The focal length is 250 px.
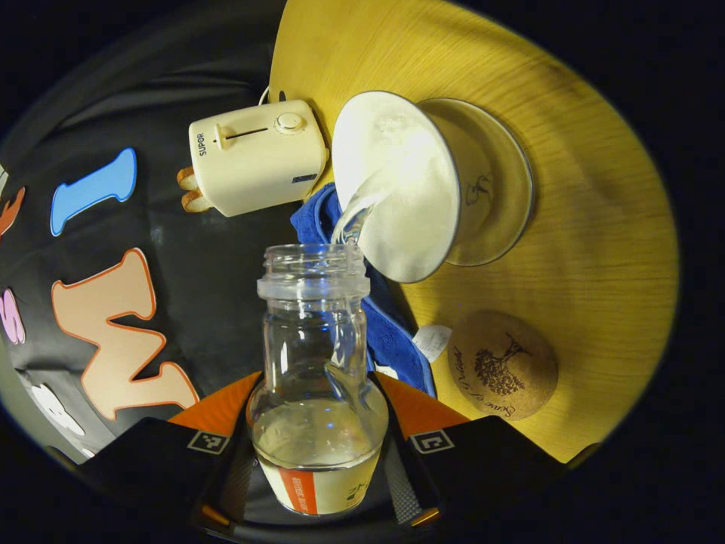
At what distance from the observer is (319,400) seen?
86mm

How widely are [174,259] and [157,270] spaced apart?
0.044 metres

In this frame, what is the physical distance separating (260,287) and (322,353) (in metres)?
0.038

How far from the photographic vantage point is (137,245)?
0.306m

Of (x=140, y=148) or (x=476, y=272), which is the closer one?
(x=476, y=272)

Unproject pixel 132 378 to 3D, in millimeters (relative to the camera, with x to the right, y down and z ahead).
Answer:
(-459, 256, 276)

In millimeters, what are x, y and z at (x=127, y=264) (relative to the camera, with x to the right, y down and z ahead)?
(-430, -20, 289)

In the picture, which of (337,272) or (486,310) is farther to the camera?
(486,310)

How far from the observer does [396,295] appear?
0.288 m

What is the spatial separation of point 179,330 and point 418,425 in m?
0.460

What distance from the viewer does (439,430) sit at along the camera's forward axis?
75 mm

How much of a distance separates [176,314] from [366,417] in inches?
17.26

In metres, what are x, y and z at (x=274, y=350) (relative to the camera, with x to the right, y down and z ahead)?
(-0.035, 0.036, 0.088)

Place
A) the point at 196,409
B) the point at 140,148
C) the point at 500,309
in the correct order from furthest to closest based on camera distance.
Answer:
the point at 140,148 > the point at 500,309 > the point at 196,409

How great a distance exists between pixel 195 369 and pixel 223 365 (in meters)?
0.062

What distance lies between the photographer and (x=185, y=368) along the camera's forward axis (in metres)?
0.349

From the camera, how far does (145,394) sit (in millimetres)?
288

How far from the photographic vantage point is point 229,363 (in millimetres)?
398

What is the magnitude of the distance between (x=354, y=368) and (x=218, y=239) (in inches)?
16.26

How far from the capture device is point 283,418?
0.080m

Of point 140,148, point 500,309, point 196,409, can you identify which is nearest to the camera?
point 196,409

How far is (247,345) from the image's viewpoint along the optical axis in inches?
16.42

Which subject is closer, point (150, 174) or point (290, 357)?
point (290, 357)
